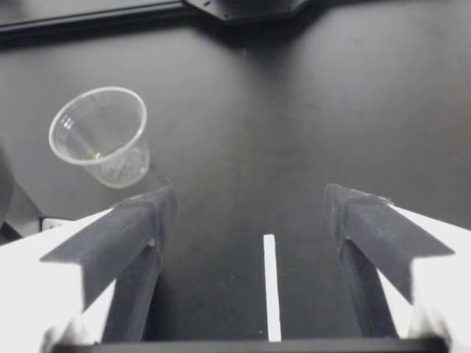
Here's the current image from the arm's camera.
Ignore everything else; how wide is the cup?
1) 14 cm
2) 9 cm
2) 9 cm
